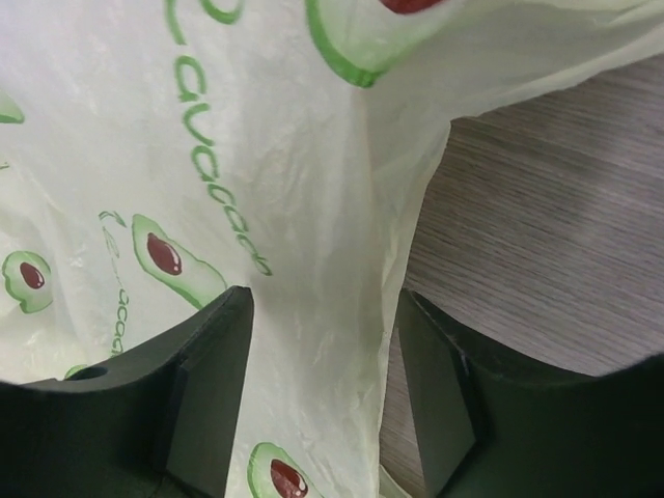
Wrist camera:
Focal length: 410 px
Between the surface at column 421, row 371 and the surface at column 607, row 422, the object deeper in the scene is the surface at column 421, row 371.
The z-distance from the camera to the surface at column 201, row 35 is 3.7 inches.
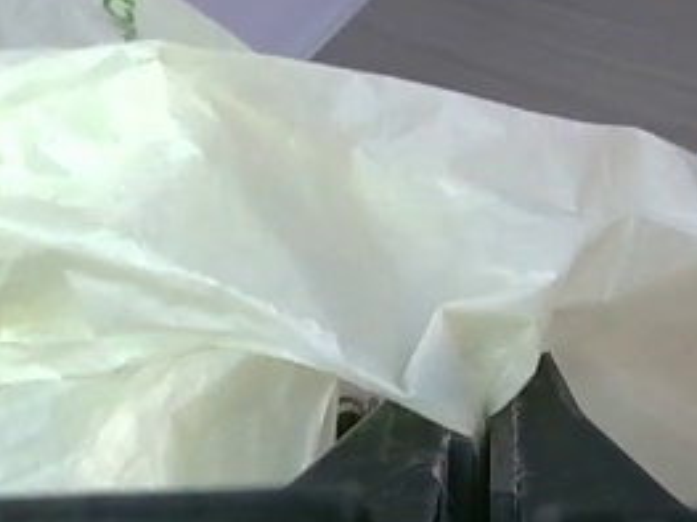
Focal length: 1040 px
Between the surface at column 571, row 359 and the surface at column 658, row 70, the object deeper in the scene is the surface at column 658, row 70.
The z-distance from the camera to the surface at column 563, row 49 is 31.6 inches.
